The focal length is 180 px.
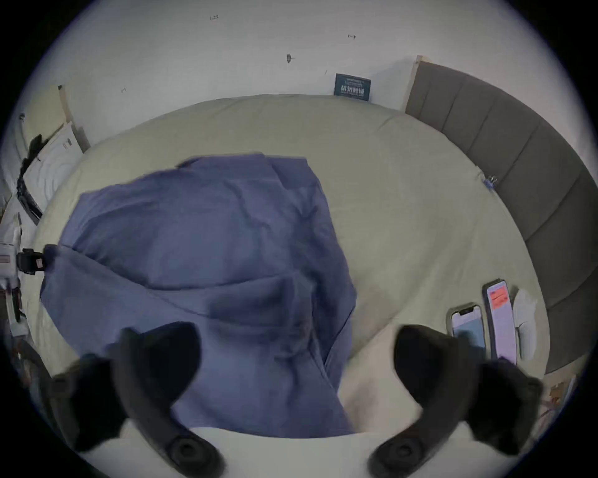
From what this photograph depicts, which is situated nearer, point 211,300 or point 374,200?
point 211,300

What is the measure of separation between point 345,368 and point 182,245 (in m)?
0.208

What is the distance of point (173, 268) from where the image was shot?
0.160m

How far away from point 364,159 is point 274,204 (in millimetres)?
211

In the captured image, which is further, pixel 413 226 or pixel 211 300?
pixel 413 226

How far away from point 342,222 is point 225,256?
0.138m

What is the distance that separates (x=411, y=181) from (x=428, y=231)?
113 millimetres

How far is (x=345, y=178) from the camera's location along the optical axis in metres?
0.260

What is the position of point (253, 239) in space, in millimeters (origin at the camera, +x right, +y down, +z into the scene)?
(-47, 0, 182)

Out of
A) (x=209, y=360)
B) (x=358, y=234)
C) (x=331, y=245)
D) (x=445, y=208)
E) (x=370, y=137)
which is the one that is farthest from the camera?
(x=370, y=137)

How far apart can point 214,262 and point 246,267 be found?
0.116 ft

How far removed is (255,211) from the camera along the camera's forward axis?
198mm

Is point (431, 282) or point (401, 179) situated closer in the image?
point (431, 282)

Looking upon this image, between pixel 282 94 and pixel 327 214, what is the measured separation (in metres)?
0.806

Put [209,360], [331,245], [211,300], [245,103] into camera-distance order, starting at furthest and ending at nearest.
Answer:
[245,103], [331,245], [211,300], [209,360]

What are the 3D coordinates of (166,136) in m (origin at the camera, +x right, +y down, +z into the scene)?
(-0.457, -0.353, 0.426)

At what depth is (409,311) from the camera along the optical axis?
149 millimetres

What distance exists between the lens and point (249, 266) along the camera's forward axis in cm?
16.7

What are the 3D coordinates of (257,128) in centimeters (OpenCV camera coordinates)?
(-10.9, -28.8, 39.3)

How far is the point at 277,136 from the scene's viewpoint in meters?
0.353

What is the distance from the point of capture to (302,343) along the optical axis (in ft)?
0.427

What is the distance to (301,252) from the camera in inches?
6.87

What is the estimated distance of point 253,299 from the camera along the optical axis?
0.149 m
